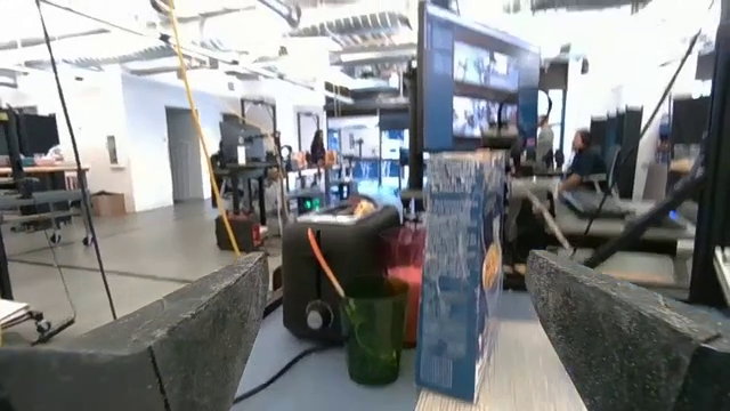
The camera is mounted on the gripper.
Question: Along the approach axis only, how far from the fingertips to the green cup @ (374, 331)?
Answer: 246 millimeters

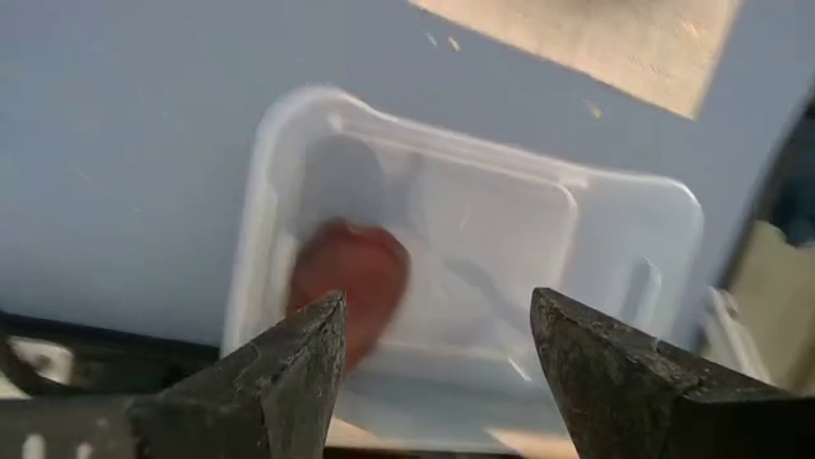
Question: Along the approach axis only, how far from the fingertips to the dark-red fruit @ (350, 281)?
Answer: 69 millimeters

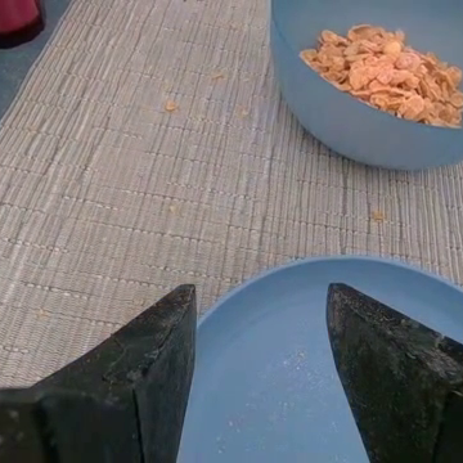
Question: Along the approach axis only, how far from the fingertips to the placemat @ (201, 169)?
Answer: 158 millimeters

